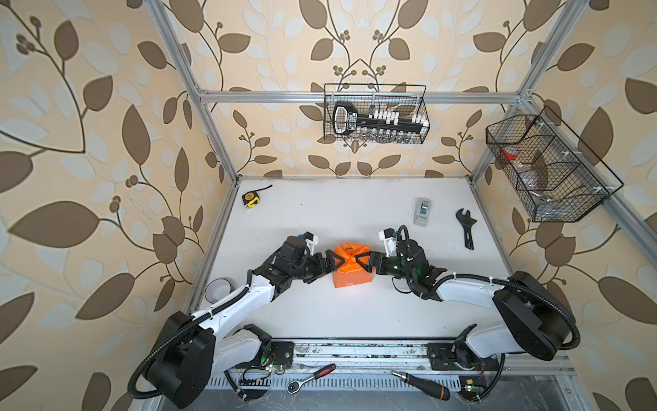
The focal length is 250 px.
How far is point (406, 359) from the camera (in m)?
0.761
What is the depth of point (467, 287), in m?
0.550
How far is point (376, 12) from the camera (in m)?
0.747
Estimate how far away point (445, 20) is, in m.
0.764
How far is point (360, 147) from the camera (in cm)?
112.9
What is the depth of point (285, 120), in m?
1.026
